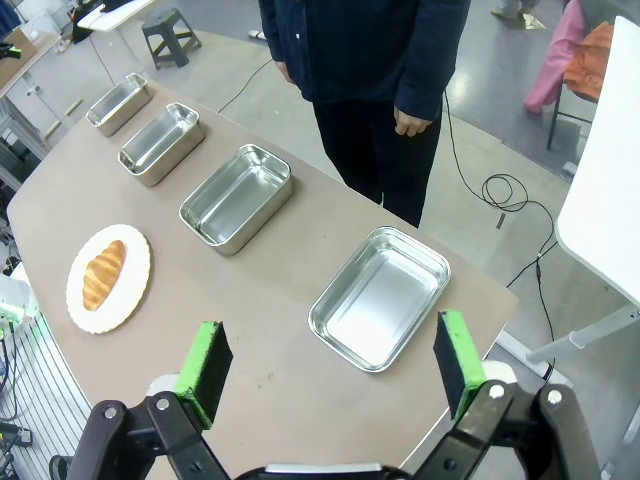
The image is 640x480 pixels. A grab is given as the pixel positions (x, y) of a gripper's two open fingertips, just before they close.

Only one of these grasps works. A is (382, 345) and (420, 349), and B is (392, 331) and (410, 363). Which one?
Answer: B

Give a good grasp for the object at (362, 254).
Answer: [[400, 322], [423, 337]]

